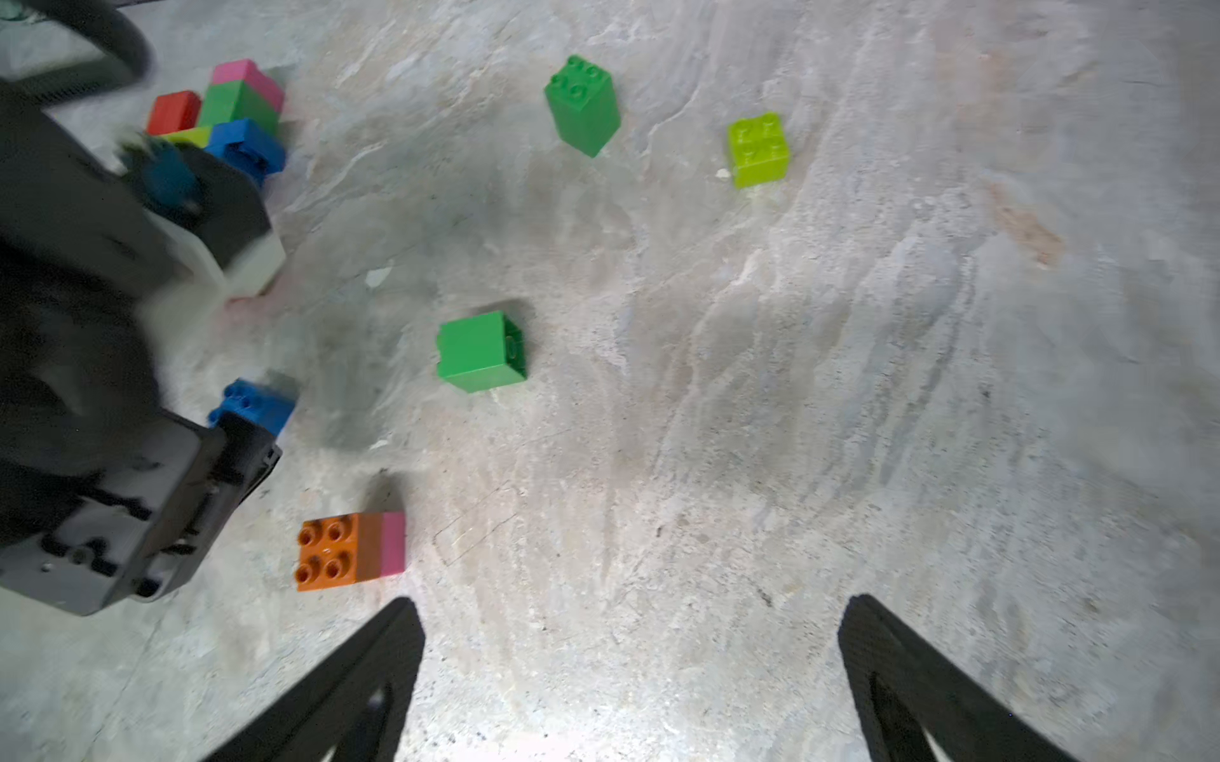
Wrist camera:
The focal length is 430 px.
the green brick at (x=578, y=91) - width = 0.052 meters.
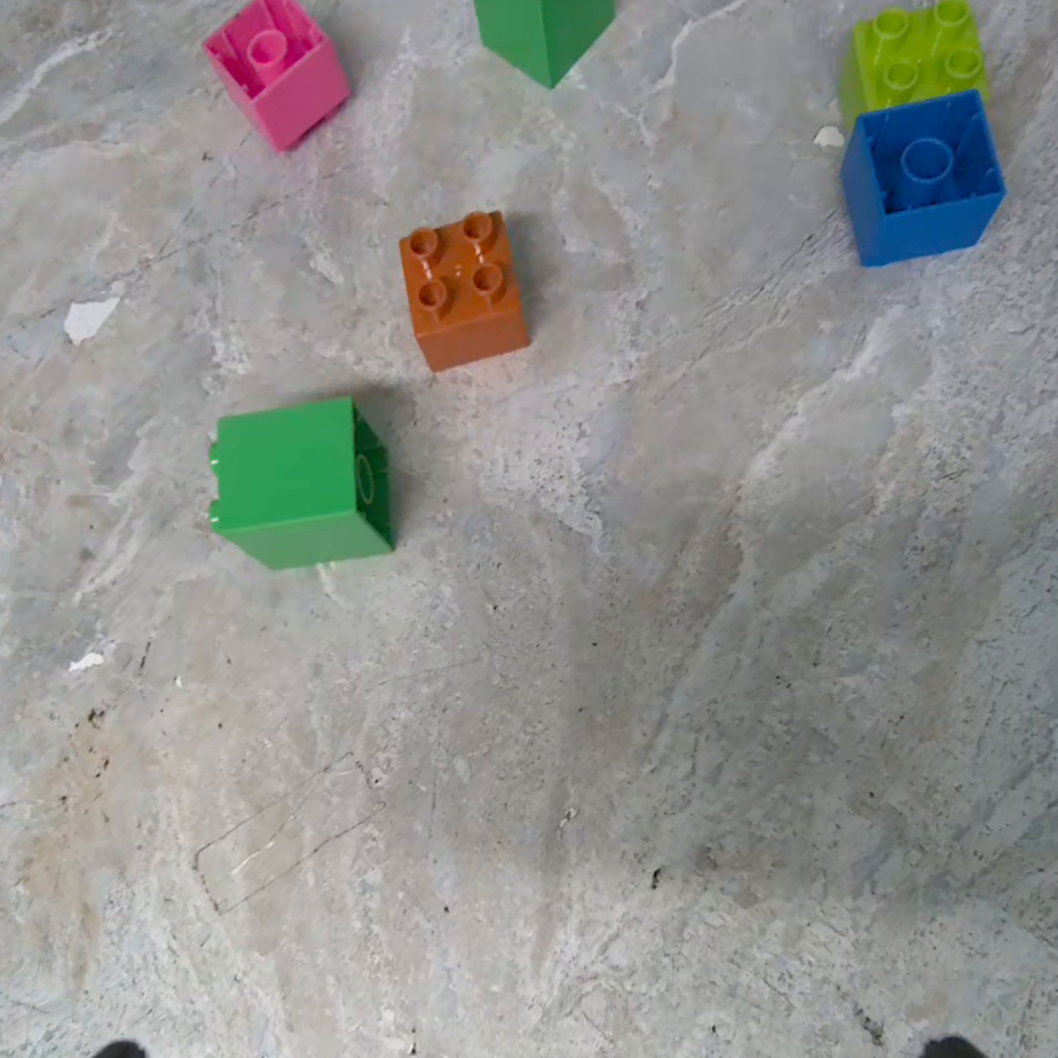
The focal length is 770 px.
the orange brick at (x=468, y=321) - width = 0.032 meters.
